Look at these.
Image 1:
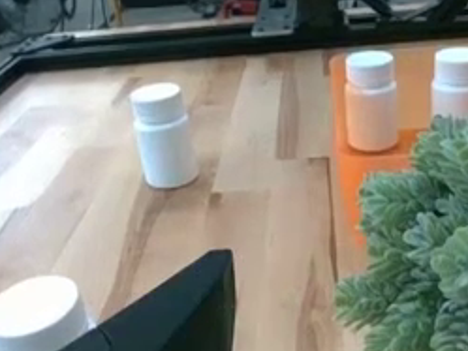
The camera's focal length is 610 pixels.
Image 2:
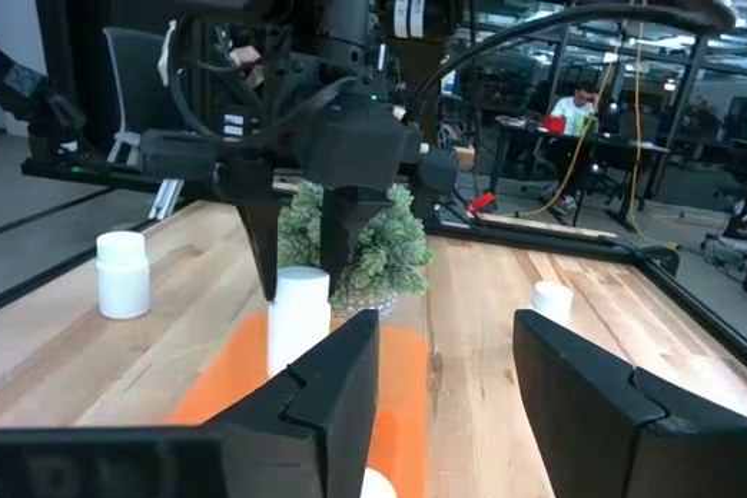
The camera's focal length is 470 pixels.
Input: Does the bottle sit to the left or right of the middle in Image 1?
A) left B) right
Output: B) right
